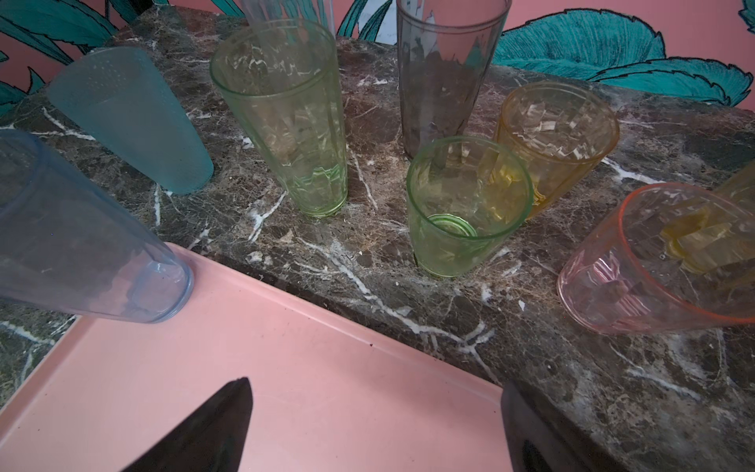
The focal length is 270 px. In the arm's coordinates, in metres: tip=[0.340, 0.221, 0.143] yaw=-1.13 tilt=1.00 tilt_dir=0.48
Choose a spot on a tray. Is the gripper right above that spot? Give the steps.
Tray: pixel (360, 404)
Spot straight below the gripper: (382, 404)
Gap right in the image ≈ -0.018 m
Gap up in the image ≈ 0.000 m
Image right, in the arm's axes = (cos(yaw), sin(yaw)) = (cos(-1.13), sin(-1.13)) = (0.427, -0.904)
Image up, in the arm's axes = (-sin(yaw), cos(yaw)) = (0.904, 0.427)
Move = gap right × image right + gap up × image up = -0.018 × (0.427, -0.904) + 0.000 × (0.904, 0.427) = (-0.008, 0.016) m
New position = tip + move = (0.340, 0.221) + (-0.008, 0.016) = (0.332, 0.237) m
Distance to move = √((-0.008)² + 0.016²) = 0.018 m
Lined up (within 0.02 m)? 0.018 < 0.02, so yes
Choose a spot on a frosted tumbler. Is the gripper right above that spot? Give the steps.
Frosted tumbler: pixel (155, 131)
Spot straight below the gripper: (382, 404)
Gap right in the image ≈ -0.200 m
Gap up in the image ≈ 0.204 m
Image right, in the arm's axes = (cos(yaw), sin(yaw)) = (cos(-1.13), sin(-1.13)) = (0.427, -0.904)
Image up, in the arm's axes = (-sin(yaw), cos(yaw)) = (0.904, 0.427)
Move = gap right × image right + gap up × image up = -0.200 × (0.427, -0.904) + 0.204 × (0.904, 0.427) = (0.099, 0.268) m
New position = tip + move = (0.340, 0.221) + (0.099, 0.268) = (0.439, 0.489) m
Distance to move = √(0.099² + 0.268²) = 0.286 m
Lined up (within 0.02 m)? 0.286 ≥ 0.02, so no
